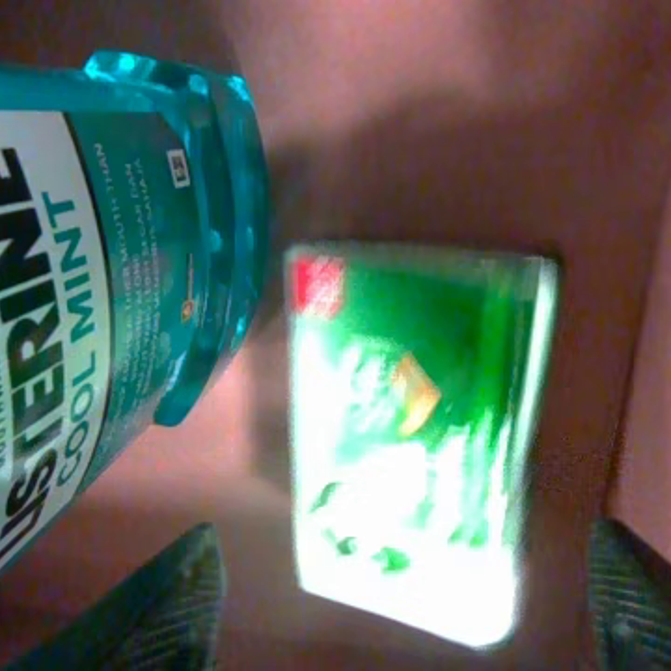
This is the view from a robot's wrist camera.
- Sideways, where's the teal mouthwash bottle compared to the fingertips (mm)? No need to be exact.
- 40mm left
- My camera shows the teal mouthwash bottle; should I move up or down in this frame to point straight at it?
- up
